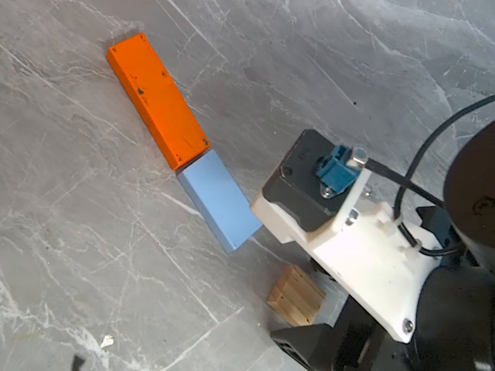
| the orange block at column 158, row 100 depth (from camera) | 28.8 cm |
| the wood block at column 298, row 298 depth (from camera) | 28.8 cm |
| the light blue block at column 205, row 177 depth (from camera) | 28.7 cm |
| the wood block at column 298, row 298 width | 3.5 cm |
